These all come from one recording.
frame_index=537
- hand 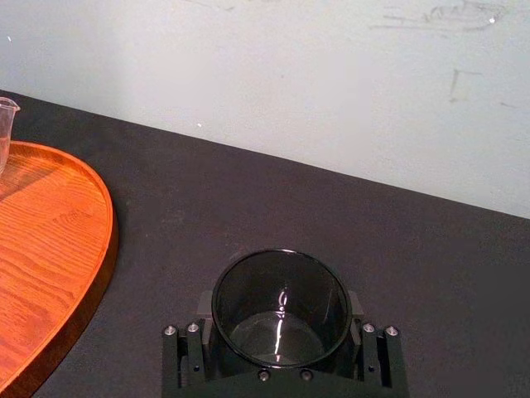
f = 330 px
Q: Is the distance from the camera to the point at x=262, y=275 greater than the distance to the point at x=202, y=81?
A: no
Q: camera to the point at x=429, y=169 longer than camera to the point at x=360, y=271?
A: yes
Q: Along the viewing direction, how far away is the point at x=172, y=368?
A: 139 millimetres
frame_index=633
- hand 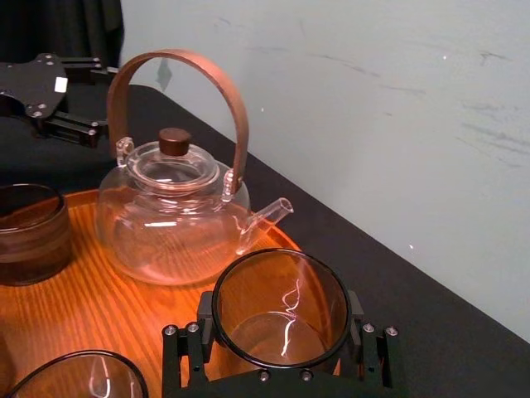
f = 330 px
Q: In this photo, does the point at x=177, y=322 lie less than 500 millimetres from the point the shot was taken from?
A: yes
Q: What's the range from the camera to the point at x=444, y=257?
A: 357 millimetres
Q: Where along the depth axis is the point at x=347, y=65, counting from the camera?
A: 391 millimetres
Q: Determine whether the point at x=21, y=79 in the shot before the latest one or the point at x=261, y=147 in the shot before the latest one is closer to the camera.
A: the point at x=261, y=147 in the shot before the latest one
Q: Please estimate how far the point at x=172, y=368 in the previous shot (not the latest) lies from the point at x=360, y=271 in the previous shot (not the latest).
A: 160 millimetres
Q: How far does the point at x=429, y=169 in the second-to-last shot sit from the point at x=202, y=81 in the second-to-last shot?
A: 260 millimetres
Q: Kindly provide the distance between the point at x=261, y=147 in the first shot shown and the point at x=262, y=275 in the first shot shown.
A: 224 millimetres
